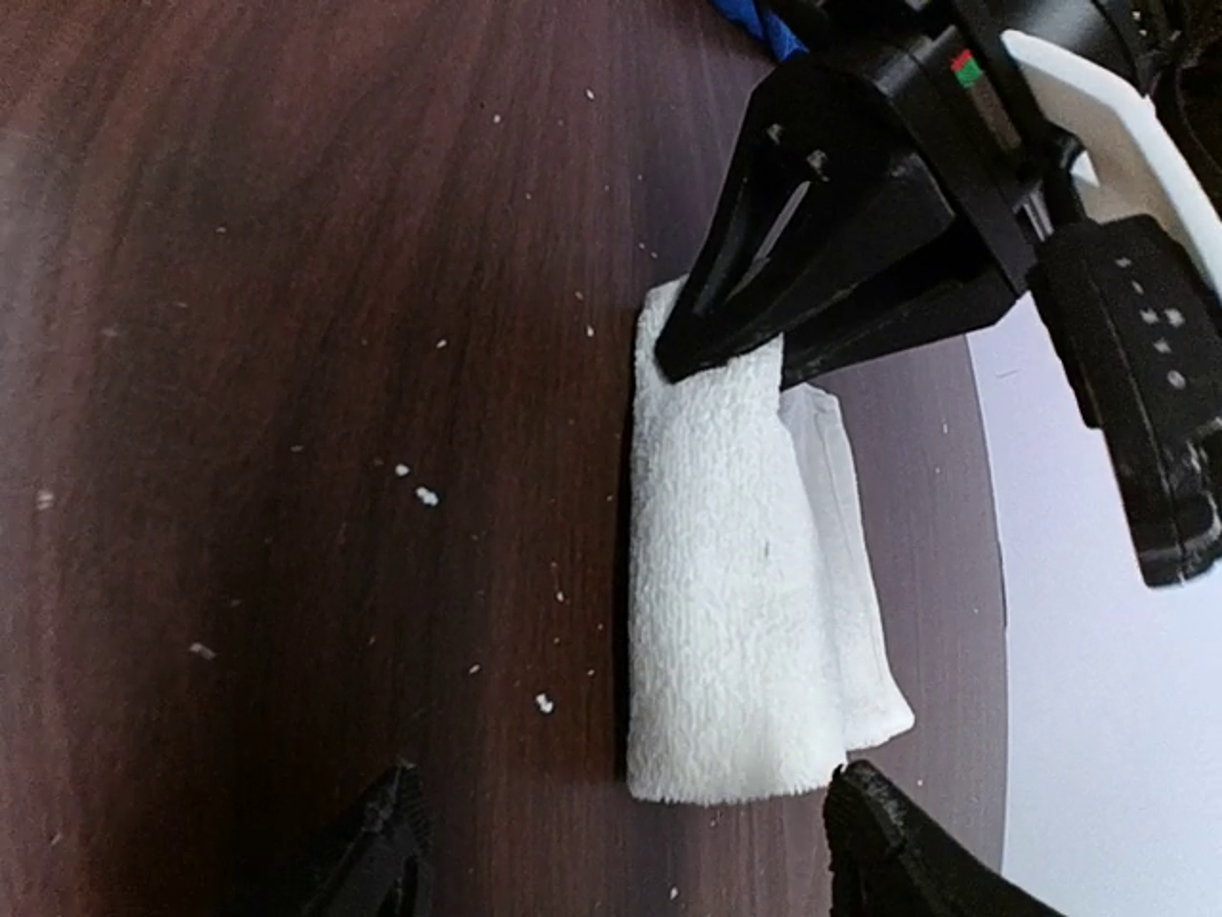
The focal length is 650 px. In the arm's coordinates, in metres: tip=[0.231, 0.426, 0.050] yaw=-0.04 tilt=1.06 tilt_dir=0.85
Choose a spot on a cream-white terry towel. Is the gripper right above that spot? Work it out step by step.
Cream-white terry towel: pixel (760, 673)
Going straight down, the gripper lands at: (490, 773)
Error right in the picture ≈ 0.036 m
Error up in the picture ≈ 0.020 m
Picture right, in the arm's axes = (cos(yaw), sin(yaw)) = (cos(-0.04), sin(-0.04)) = (0.999, -0.040)
Picture up, in the arm's axes = (-sin(yaw), cos(yaw)) = (0.040, 0.999)
Move = error right * picture right + error up * picture up = 0.036 * (0.999, -0.040) + 0.020 * (0.040, 0.999) = (0.037, 0.019) m
New position = tip + move = (0.231, 0.426) + (0.037, 0.019) = (0.268, 0.445) m
Distance to move = sqrt(0.037^2 + 0.019^2) = 0.042 m
Lined up (within 0.02 m)? 0.042 >= 0.02, so no
